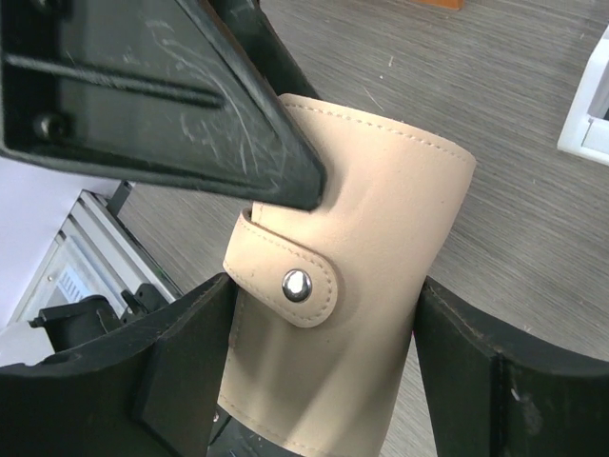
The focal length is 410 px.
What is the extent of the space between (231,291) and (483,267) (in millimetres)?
246

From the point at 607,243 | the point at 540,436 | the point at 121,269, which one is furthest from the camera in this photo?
the point at 121,269

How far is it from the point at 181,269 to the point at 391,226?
41.9cm

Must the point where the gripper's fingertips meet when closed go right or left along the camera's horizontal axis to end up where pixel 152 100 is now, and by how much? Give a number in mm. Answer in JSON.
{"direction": "left", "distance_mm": 45}

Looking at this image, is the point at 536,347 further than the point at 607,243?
No

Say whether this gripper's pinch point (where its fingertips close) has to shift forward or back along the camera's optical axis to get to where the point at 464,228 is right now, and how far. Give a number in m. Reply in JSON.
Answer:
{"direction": "forward", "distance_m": 0.184}

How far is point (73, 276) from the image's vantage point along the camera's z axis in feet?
1.964

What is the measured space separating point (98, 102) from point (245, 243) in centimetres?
5.4

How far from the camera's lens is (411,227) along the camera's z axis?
0.115 meters

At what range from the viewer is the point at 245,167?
0.355ft

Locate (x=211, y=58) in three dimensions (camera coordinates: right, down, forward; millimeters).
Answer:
(-23, -42, 102)

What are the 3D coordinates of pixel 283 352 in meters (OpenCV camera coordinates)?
(-0.006, 0.037, 0.124)

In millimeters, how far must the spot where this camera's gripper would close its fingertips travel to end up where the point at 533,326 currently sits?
225

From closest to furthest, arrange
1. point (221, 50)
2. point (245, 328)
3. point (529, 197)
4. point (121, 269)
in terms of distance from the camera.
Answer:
point (221, 50) < point (245, 328) < point (529, 197) < point (121, 269)

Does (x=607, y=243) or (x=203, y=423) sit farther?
(x=607, y=243)

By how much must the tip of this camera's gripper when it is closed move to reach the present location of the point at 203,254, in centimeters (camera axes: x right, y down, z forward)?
(-12.1, 1.0, 33.1)

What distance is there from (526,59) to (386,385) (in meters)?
0.322

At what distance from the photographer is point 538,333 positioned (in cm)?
29.1

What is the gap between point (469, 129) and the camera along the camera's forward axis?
0.347 meters

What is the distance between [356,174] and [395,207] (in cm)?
1.4

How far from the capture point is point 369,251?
0.114 metres

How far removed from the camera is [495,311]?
309mm

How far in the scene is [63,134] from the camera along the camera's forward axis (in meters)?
0.112

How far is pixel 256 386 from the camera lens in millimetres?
129

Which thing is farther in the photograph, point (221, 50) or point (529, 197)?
point (529, 197)

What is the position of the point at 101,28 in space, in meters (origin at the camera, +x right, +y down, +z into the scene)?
(-0.050, -0.050, 0.105)

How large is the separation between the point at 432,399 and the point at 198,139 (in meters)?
0.097
